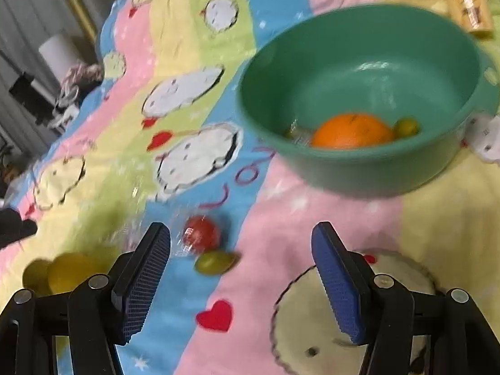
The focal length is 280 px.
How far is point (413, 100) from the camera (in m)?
0.234
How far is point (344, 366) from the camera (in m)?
0.112
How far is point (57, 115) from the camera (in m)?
0.730
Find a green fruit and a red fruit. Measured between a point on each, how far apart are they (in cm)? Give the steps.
Green fruit: at (215, 263), depth ≈ 19.0 cm
Red fruit: at (202, 234), depth ≈ 20.2 cm
Difference in the image plane ≈ 2.1 cm
Depth difference = 20.2 - 19.0 = 1.2 cm
Straight-line distance = √(difference in the image plane² + depth difference²) = √(2.1² + 1.2²) = 2.4 cm
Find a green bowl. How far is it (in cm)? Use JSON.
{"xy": [393, 63], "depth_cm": 25.8}
